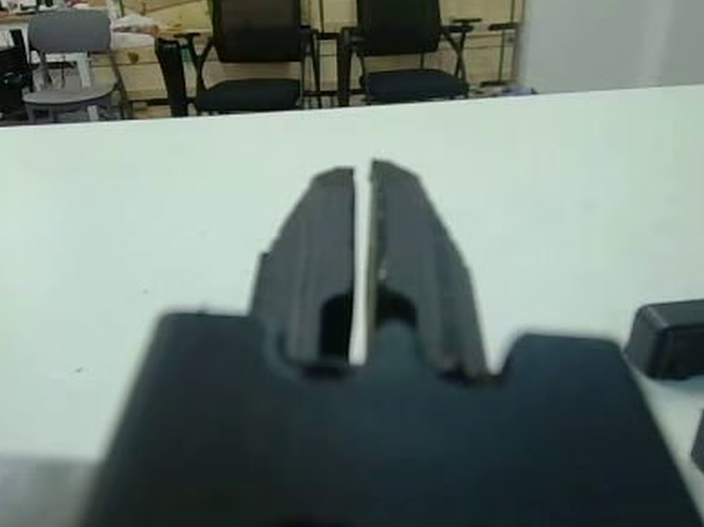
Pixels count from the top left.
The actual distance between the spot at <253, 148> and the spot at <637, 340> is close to 0.43 m.
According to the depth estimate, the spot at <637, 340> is 0.22 m from the camera.
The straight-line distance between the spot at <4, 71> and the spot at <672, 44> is 3.44 m.
